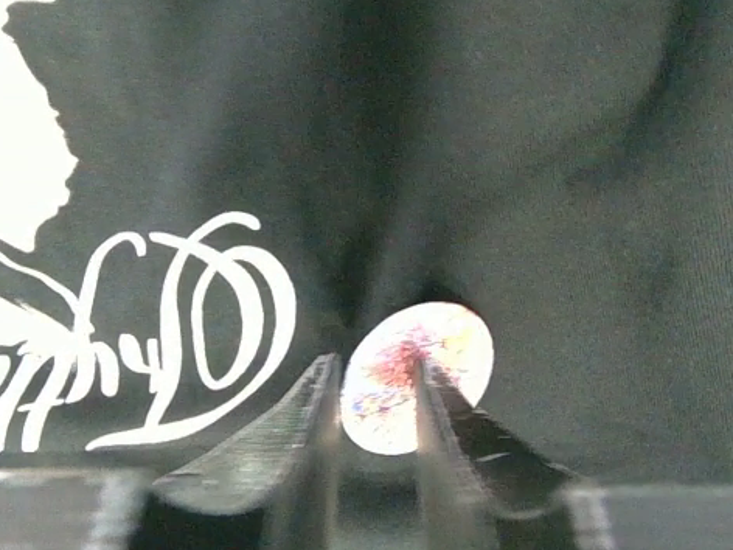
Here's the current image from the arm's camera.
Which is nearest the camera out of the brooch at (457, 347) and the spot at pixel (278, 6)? the spot at pixel (278, 6)
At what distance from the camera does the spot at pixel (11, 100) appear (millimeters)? 144 millimeters
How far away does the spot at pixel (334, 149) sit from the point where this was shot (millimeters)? 134 millimeters
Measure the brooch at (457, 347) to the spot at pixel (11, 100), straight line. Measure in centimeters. 12.0 centimeters
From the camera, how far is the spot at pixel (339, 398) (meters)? 0.146 meters
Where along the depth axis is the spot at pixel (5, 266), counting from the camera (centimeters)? 16.5 centimeters
